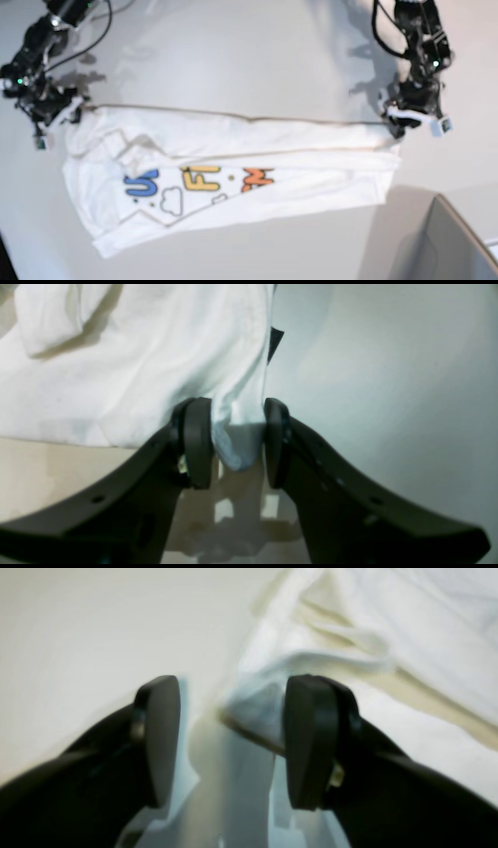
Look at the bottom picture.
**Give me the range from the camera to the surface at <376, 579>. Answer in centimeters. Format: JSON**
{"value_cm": 14.4}

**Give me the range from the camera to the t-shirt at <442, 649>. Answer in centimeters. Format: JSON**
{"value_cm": 14.5}

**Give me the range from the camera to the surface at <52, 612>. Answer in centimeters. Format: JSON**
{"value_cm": 11.1}

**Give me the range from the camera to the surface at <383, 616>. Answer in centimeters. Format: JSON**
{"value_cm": 14.1}

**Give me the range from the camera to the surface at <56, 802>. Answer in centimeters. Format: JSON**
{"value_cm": 5.9}

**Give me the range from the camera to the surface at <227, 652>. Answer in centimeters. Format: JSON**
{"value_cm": 13.0}

